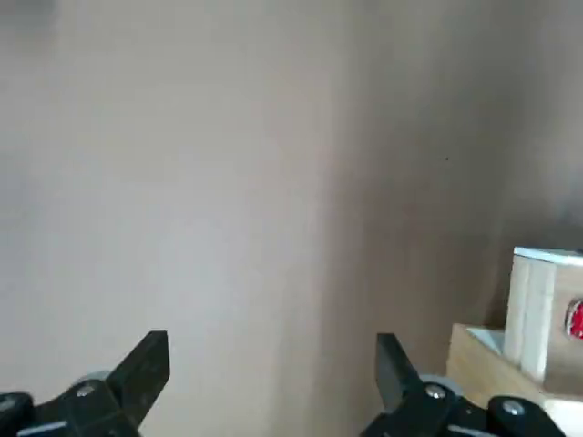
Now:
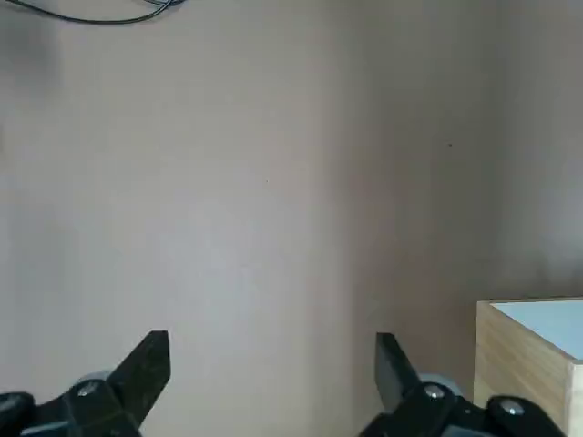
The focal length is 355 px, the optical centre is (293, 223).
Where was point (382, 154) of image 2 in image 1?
[376, 158]
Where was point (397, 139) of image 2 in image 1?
[393, 146]
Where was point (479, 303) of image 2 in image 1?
[455, 326]
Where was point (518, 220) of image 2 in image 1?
[505, 246]
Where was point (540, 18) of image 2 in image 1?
[550, 46]
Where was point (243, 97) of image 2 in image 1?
[242, 81]
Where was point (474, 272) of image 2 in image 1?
[454, 293]
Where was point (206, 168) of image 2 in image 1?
[193, 148]
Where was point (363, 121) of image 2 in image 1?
[361, 122]
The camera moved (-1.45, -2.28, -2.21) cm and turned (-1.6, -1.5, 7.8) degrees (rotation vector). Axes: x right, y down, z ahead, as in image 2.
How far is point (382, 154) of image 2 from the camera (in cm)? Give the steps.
Match in image 1: (376, 158)
Lens distortion: small
With the camera's turn undone = (376, 158) rotated by (1.6, 1.5, -7.8) degrees = (376, 136)
Disparity in y = 136 - 154 = -18 px
Pixels from centre = 136 - 223 = -87 px
Depth = (focal length · move down - pixels from centre · move ahead) / disparity = (355 · (-2.28) - (-87) · (-2.21)) / (-18) = (-809.4 - 192.27) / (-18) = -1001.67 / (-18) = 55.6 cm
